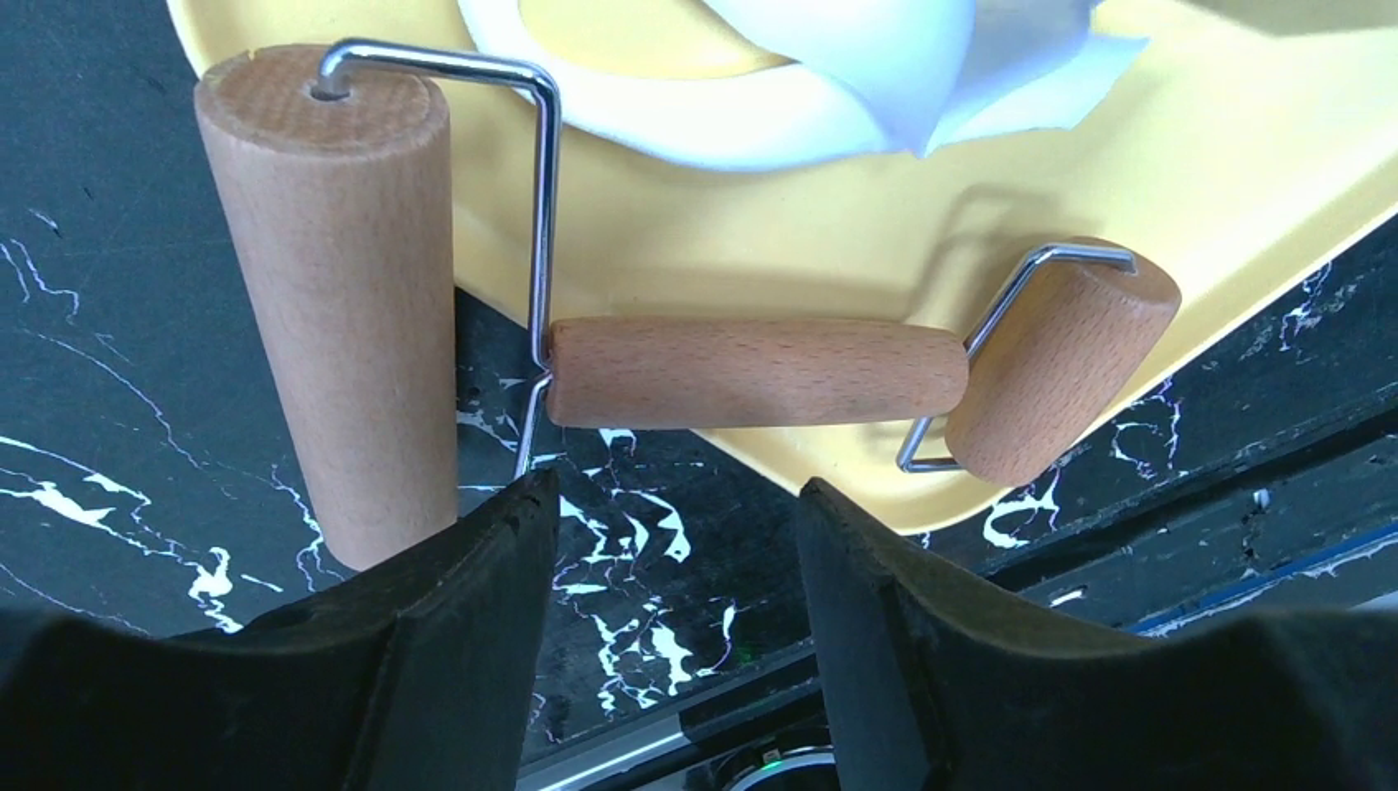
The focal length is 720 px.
Measured against the half-hidden wooden handle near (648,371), the yellow tray near (1225,168) falls to the right in the image.
In this shot, the vertical image direction of the half-hidden wooden handle with respect to the yellow tray near (1225,168) is down.
